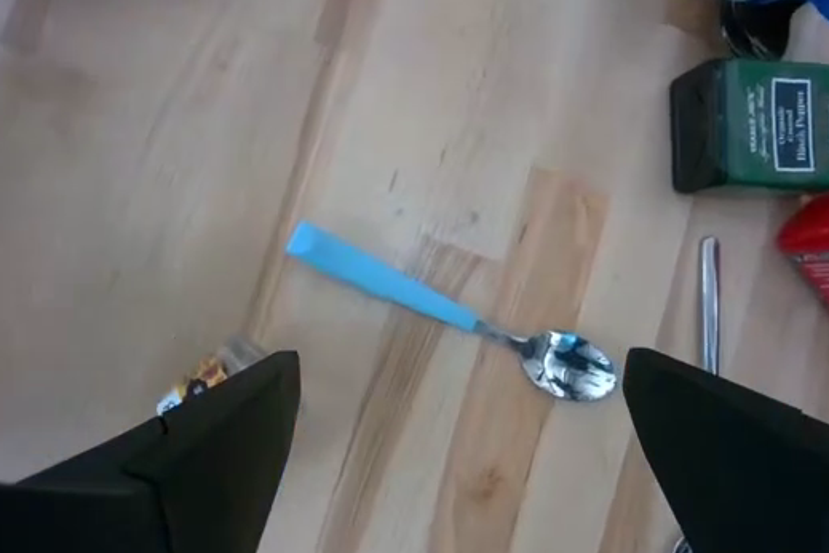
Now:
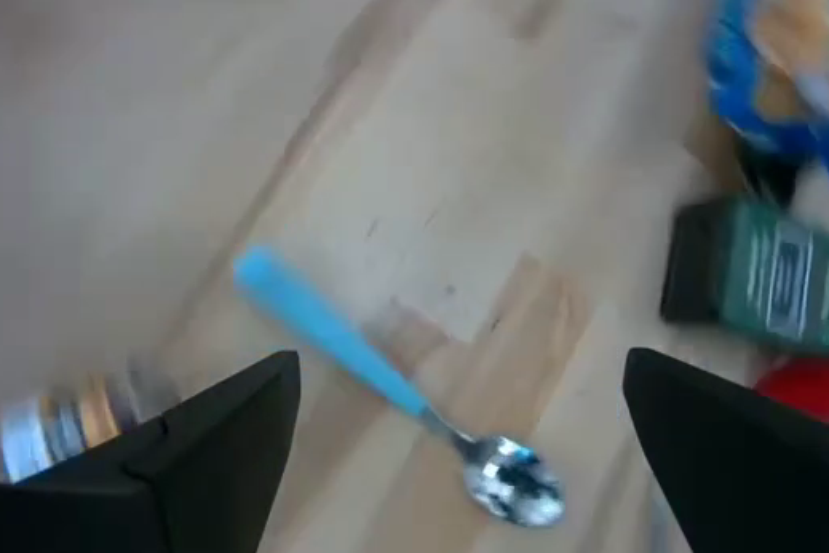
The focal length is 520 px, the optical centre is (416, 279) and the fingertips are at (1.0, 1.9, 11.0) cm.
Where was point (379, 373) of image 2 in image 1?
[431, 302]
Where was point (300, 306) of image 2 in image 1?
[348, 263]
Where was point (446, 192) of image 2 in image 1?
[450, 130]
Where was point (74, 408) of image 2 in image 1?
[203, 386]
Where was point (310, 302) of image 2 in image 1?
[357, 258]
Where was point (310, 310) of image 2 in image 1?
[357, 265]
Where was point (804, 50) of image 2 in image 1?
out of view
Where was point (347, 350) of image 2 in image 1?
[398, 291]
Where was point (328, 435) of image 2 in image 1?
[401, 364]
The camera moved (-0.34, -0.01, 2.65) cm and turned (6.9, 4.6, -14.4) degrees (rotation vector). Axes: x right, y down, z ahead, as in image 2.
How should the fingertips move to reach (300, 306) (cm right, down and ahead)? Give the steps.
Same point in image 1: (348, 263)
Lens distortion: small
With the camera's turn undone = (348, 263) rotated by (-6.9, -4.6, 14.4) degrees = (304, 303)
Shift in x = 304 - 300 = 4 px, too small to triangulate
Depth by eye ~ 18.4 cm
Right of the camera = (x - centre x) * depth / focal length = (300 - 416) * 18.4 / 520 = -4.1 cm
Down from the camera = (y - centre y) * depth / focal length = (306 - 279) * 18.4 / 520 = 1.0 cm
From the fingertips = (right, down, depth) - fingertips = (-4.1, 1.0, 18.4) - (1.0, 1.9, 11.0) = (-5.1, -0.9, 7.4) cm
Would the fingertips close on that exact spot? no
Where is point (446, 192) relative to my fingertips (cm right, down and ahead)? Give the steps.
Same point in image 1: (450, 130)
Lens distortion: small
With the camera's turn undone = (450, 130) rotated by (-6.9, -4.6, 14.4) degrees = (435, 203)
Shift in x = 435 - 446 = -11 px
Pixels from centre = 435 - 416 = 19 px
Depth = (focal length * move right - pixels from centre * move ahead) / shift = (520 * (-0.34) - 19 * 2.65) / (-11) = (-176.8 - 50.35) / (-11) = -227.15 / (-11) = 20.7 cm
Right of the camera = (x - centre x) * depth / focal length = (446 - 416) * 20.7 / 520 = 1.2 cm
Down from the camera = (y - centre y) * depth / focal length = (192 - 279) * 20.7 / 520 = -3.5 cm
From the fingertips = (right, down, depth) - fingertips = (1.2, -3.5, 20.7) - (1.0, 1.9, 11.0) = (0.2, -5.4, 9.7) cm
Would the fingertips close on that exact spot? no
